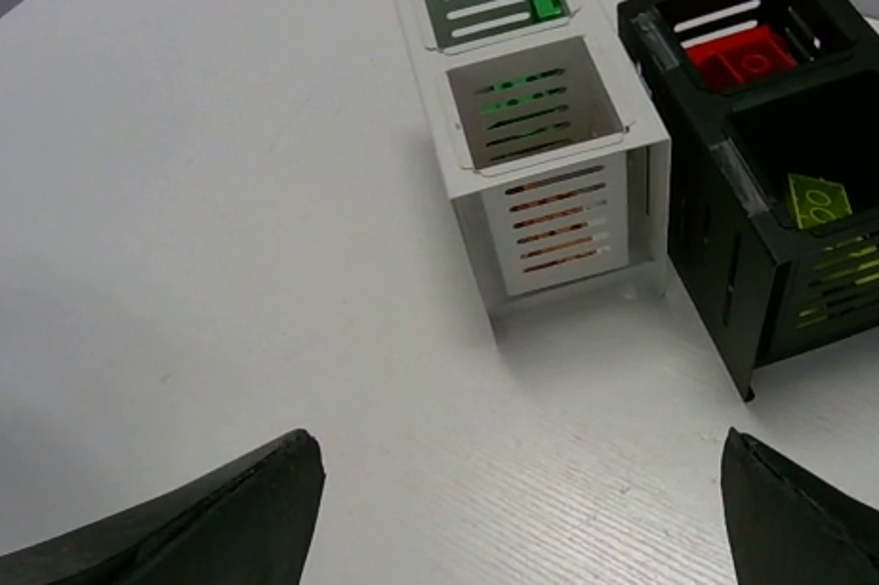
Relative to the end effector, the black container seen at column 803, row 98 falls on the right.
